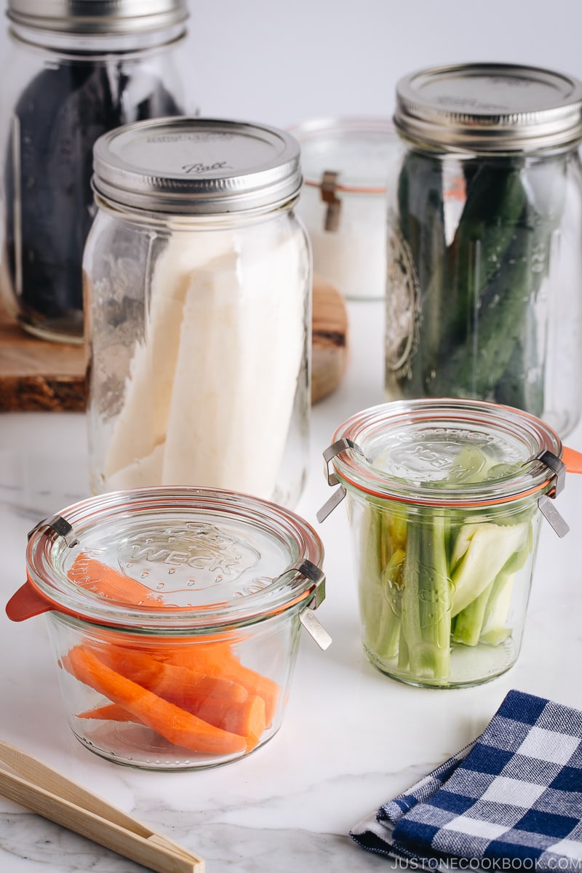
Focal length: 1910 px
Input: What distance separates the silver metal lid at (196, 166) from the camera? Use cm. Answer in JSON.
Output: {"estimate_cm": 82.2}
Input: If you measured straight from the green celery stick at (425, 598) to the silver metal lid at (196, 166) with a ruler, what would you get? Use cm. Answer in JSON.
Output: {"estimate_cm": 21.8}
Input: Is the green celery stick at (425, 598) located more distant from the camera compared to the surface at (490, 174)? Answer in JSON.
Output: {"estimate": false}
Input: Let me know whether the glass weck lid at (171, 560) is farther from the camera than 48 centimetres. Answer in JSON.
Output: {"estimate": true}
